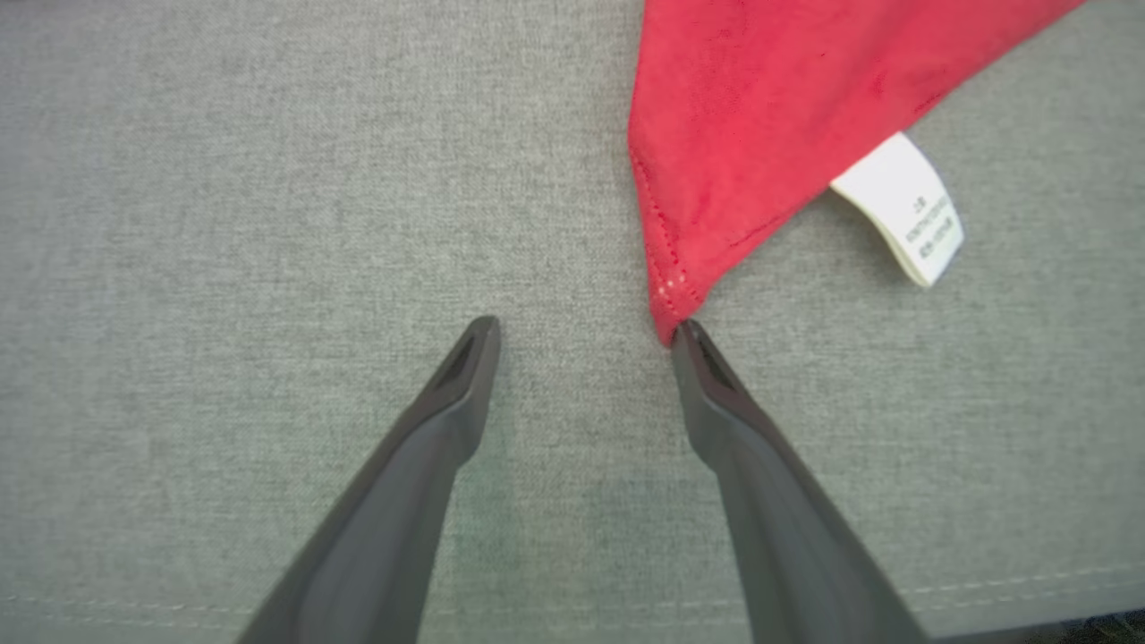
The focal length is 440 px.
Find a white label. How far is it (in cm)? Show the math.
Position in the image: (903, 211)
Endpoints: (865, 157), (952, 258)
Size in the image = sqrt((952 - 865)^2 + (258 - 157)^2) = 133 px
True size: about 3.2 cm
Depth = focal length * true size / size in the image = 440 * 3.2 / 133 = 10.6 cm
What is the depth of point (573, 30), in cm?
12.3
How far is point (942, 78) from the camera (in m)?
0.112
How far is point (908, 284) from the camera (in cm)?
10.6
